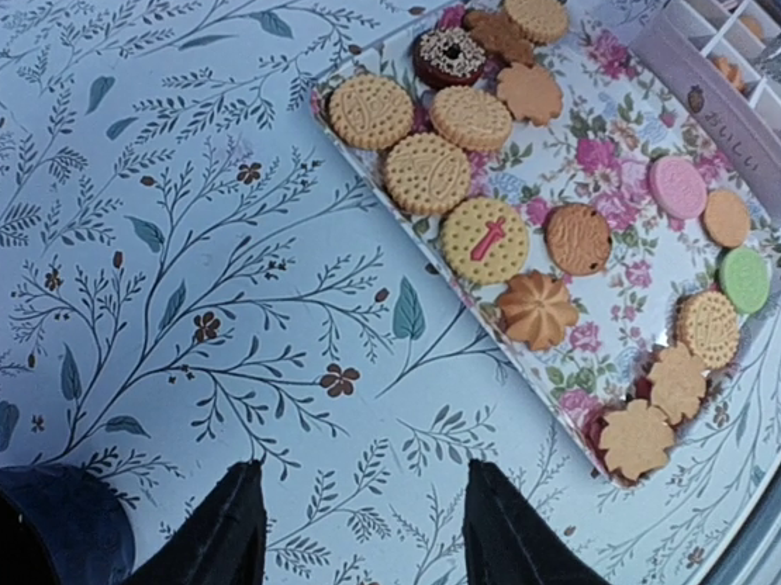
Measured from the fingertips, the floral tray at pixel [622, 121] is 29 centimetres away.
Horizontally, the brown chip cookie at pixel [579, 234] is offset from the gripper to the right.
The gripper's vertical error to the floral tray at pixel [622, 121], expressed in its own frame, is 4 centimetres up.
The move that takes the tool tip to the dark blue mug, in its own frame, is 13 centimetres left, 7 centimetres down and 1 centimetre forward.
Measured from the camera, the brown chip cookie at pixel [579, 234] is 25 centimetres away.
